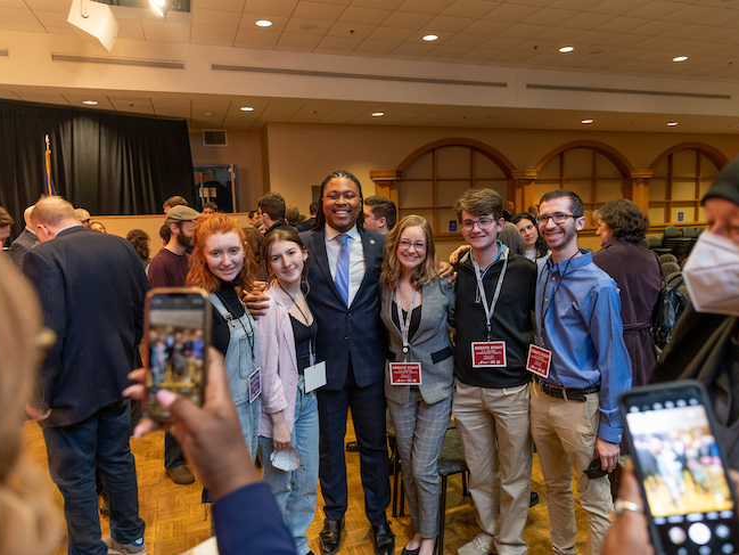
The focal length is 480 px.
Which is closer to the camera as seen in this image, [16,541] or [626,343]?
[16,541]

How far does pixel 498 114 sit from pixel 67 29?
6.12 meters

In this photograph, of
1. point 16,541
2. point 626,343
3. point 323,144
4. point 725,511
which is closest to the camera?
point 16,541

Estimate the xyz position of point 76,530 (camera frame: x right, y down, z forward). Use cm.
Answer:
(-131, 113, 220)

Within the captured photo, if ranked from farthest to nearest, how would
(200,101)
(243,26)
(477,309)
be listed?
(200,101) → (243,26) → (477,309)

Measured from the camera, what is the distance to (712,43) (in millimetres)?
6383

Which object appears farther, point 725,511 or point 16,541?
point 725,511

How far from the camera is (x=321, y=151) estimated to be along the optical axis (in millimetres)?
8655

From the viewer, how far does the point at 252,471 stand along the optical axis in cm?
63

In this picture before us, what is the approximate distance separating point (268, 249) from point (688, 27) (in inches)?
251

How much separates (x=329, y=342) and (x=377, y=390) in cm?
34

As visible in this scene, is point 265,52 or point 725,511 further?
point 265,52

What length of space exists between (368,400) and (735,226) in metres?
1.88

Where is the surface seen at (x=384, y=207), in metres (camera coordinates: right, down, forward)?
(0.12, -0.57, 3.95)

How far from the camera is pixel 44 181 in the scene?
6409mm

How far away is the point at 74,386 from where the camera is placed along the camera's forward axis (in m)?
2.17

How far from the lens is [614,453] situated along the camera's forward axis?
6.05 ft

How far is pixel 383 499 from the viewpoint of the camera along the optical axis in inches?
96.2

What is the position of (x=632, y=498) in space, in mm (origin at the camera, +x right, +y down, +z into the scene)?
(345, 289, 614)

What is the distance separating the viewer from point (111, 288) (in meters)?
2.29

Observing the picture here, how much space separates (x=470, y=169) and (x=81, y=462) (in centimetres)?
864

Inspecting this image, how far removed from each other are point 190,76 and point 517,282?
5.38 m

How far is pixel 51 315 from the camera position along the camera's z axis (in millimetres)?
2115
